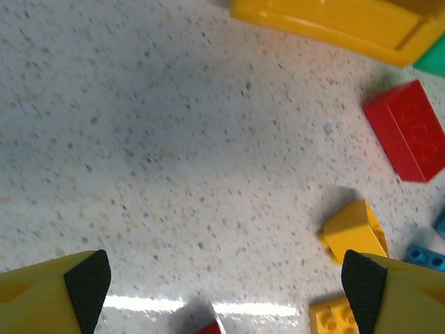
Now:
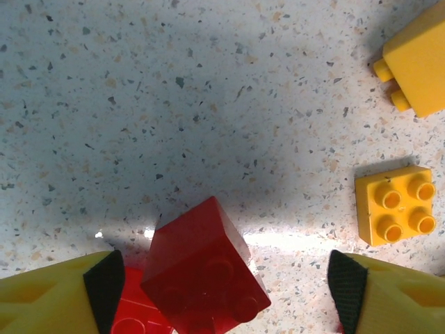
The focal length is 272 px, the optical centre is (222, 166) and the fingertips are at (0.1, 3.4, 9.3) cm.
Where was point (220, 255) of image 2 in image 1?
out of view
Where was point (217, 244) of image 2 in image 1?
out of view
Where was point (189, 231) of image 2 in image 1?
out of view
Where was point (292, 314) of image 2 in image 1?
out of view
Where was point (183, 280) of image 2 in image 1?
out of view
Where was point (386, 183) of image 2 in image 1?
[328, 311]
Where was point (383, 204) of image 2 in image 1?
[326, 328]
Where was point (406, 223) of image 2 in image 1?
out of view
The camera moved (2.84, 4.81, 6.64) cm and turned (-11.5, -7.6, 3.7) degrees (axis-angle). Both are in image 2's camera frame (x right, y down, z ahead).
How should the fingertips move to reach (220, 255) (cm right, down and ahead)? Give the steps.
Match in image 1: out of view, so can't triangulate
Estimated depth ≈ 8.4 cm
Right of the camera = (x − centre x) × depth ÷ focal length = (220 − 222) × 8.4 ÷ 272 = -0.1 cm
Down from the camera = (y − centre y) × depth ÷ focal length = (255 − 166) × 8.4 ÷ 272 = 2.7 cm
Offset = (right, down, depth) − fingertips = (-0.1, 2.7, 8.4) − (0.1, 3.4, 9.3) = (-0.2, -0.7, -0.9) cm
Between the fingers? yes
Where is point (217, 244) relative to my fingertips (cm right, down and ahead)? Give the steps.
Match in image 1: out of view, so can't triangulate
Estimated depth ≈ 8.4 cm
Right of the camera = (x − centre x) × depth ÷ focal length = (217 − 222) × 8.4 ÷ 272 = -0.2 cm
Down from the camera = (y − centre y) × depth ÷ focal length = (244 − 166) × 8.4 ÷ 272 = 2.4 cm
Offset = (right, down, depth) − fingertips = (-0.2, 2.4, 8.4) − (0.1, 3.4, 9.3) = (-0.3, -1.0, -0.9) cm
Between the fingers? maybe
